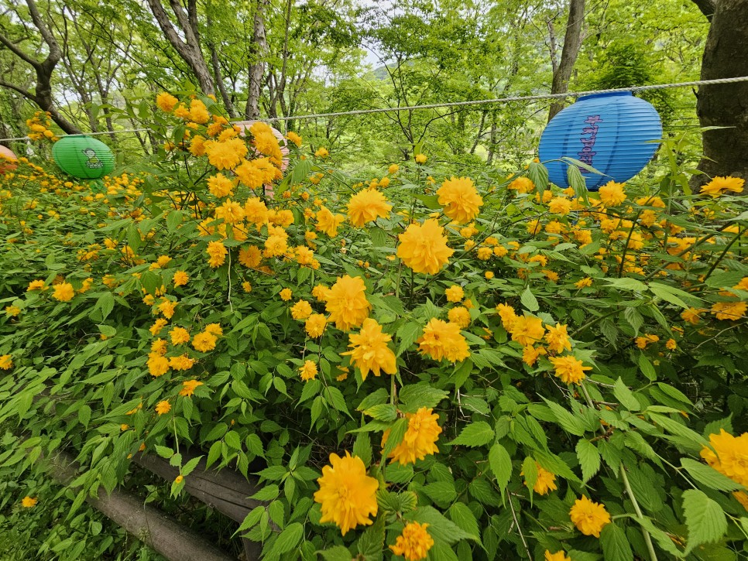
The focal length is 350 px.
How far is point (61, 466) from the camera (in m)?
0.540
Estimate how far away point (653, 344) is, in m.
0.385
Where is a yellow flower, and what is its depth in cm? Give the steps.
Position in the image: (346, 493)
Edge pixels: (346, 451), (351, 528)
Apparent span = sqrt((351 - 346)^2 + (528 - 451)^2) = 77 px
Real span ≈ 5.0 cm
Depth = focal length * real span / apparent span = 350 * 5.0 / 77 = 22.7 cm
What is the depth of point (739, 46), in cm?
69.5
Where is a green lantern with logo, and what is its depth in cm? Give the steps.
Position in the image: (84, 157)
Edge pixels: (53, 146), (113, 167)
Apparent span = sqrt((113 - 53)^2 + (167 - 146)^2) = 64 px
Real span ≈ 24.4 cm
Depth = focal length * real span / apparent span = 350 * 24.4 / 64 = 133.4 cm
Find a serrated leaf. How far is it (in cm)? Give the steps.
Position in the image: (702, 518)
Edge pixels: (694, 489), (709, 542)
Apparent span = sqrt((709 - 694)^2 + (542 - 489)^2) = 55 px
Real span ≈ 3.1 cm
Depth = focal length * real span / apparent span = 350 * 3.1 / 55 = 19.7 cm
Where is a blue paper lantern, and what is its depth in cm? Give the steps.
Position in the image: (602, 138)
Edge pixels: (540, 155), (660, 122)
Apparent span = sqrt((660 - 540)^2 + (155 - 122)^2) = 124 px
Real span ≈ 29.6 cm
Depth = focal length * real span / apparent span = 350 * 29.6 / 124 = 83.5 cm
